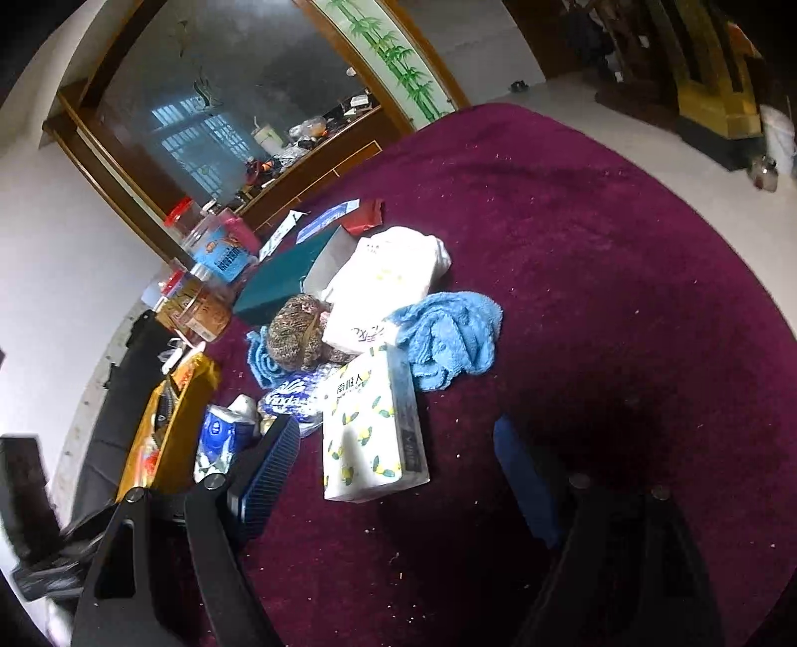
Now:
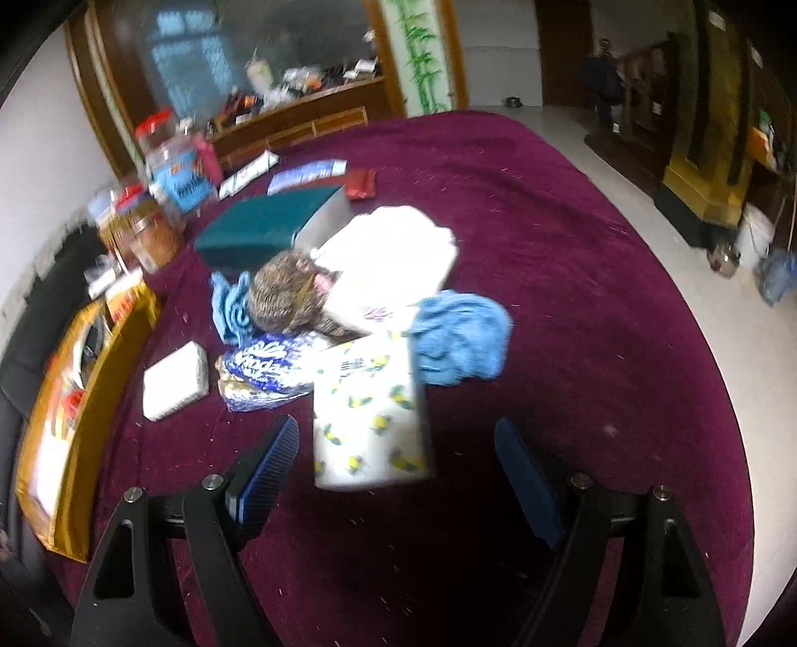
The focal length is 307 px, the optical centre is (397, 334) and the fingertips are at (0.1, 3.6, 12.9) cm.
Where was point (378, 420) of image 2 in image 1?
[363, 432]
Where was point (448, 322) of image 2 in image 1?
[420, 325]
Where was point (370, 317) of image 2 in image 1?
[363, 339]
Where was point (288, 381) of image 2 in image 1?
[308, 411]
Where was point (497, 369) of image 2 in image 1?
[490, 360]
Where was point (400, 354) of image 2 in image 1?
[380, 367]
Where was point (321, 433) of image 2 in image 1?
[326, 451]
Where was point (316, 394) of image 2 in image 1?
[324, 417]
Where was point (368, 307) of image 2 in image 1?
[361, 330]
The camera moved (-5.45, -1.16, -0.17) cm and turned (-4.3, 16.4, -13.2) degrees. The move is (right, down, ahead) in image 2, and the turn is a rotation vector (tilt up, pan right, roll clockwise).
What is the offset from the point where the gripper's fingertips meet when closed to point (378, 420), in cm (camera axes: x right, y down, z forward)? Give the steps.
Match in image 1: (363, 432)
Lens distortion: small
With the camera's turn undone = (363, 432) rotated by (4.3, -16.4, 13.2) degrees = (250, 393)
Parallax in x = 250 - 378 = -128 px
Pixels from centre = 250 - 397 = -147 px
Depth = (focal length × move right - pixels from centre × move ahead) / parallax = (307 × (-5.45) - (-147) × (-0.17)) / (-128) = (-1673.15 - 24.99) / (-128) = -1698.14 / (-128) = 13.3 cm
Right of the camera = (x - centre x) × depth / focal length = (378 - 397) × 13.3 / 307 = -0.8 cm
Down from the camera = (y - centre y) × depth / focal length = (420 - 334) × 13.3 / 307 = 3.7 cm
From the fingertips = (right, down, depth) - fingertips = (-0.8, 3.7, 13.3) - (0.1, 3.6, 12.9) = (-0.9, 0.1, 0.4) cm
Between the fingers? yes
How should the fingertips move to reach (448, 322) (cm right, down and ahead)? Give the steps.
Match in image 1: (420, 325)
Lens distortion: small
With the camera's turn undone = (420, 325) rotated by (4.3, -16.4, 13.2) degrees = (336, 297)
Parallax in x = 336 - 448 = -112 px
Pixels from centre = 336 - 397 = -61 px
Depth = (focal length × move right - pixels from centre × move ahead) / parallax = (307 × (-5.45) - (-61) × (-0.17)) / (-112) = (-1673.15 - 10.37) / (-112) = -1683.52 / (-112) = 15.0 cm
Right of the camera = (x - centre x) × depth / focal length = (448 - 397) × 15.0 / 307 = 2.5 cm
Down from the camera = (y - centre y) × depth / focal length = (322 - 334) × 15.0 / 307 = -0.6 cm
From the fingertips = (right, down, depth) - fingertips = (2.5, -0.6, 15.0) - (0.1, 3.6, 12.9) = (2.4, -4.2, 2.1) cm
Between the fingers? no
